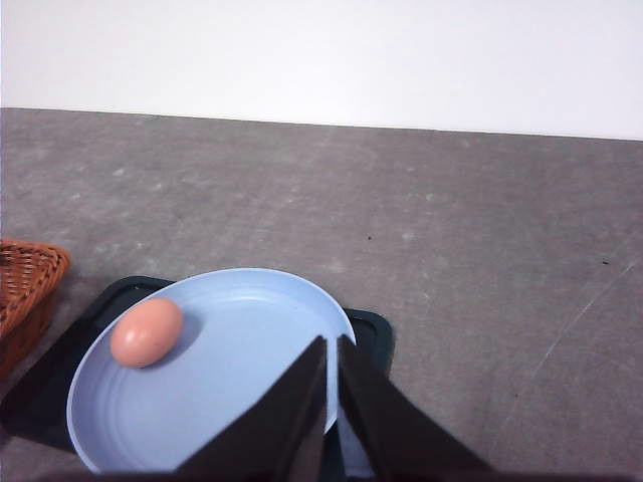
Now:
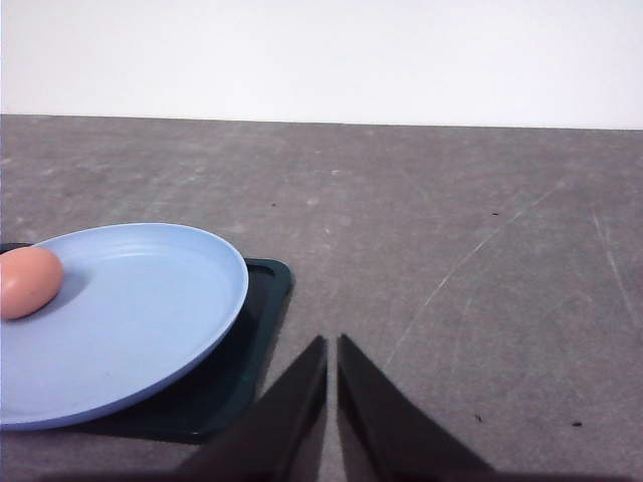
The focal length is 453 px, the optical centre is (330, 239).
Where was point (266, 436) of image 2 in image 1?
on the gripper
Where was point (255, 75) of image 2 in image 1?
[348, 81]
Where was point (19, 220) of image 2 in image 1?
[139, 245]
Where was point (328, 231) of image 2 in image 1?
[425, 275]
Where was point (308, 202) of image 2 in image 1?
[404, 236]
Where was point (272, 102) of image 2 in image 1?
[364, 108]
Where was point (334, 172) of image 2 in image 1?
[428, 196]
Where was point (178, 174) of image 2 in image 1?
[275, 194]
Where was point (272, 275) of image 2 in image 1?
[375, 332]
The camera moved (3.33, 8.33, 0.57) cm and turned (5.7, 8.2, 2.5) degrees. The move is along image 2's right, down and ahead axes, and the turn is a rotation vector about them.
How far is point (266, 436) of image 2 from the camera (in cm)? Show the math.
Same point in image 1: it moves with the camera, so can't triangulate
Depth by eye: about 7.4 cm
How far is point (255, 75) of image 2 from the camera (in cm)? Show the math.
Same point in image 1: (348, 81)
Lens distortion: small
Corrected for the turn = (348, 81) rotated by (-5.7, -8.2, -2.5) degrees = (278, 130)
Parallax in y = 130 - 75 = 55 px
Pixels from centre = 130 - 239 = -109 px
Depth = (focal length * move down - pixels from centre * move ahead) / parallax = (453 * 8.33 - (-109) * 0.57) / 55 = (3773.49 - (-62.13)) / 55 = 3835.62 / 55 = 69.7 cm
